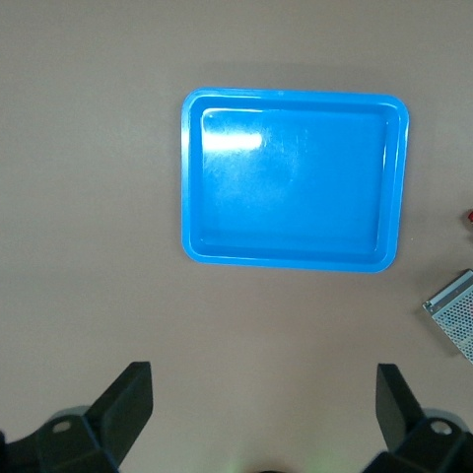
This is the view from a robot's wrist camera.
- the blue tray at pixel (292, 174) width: 13.1 inches.
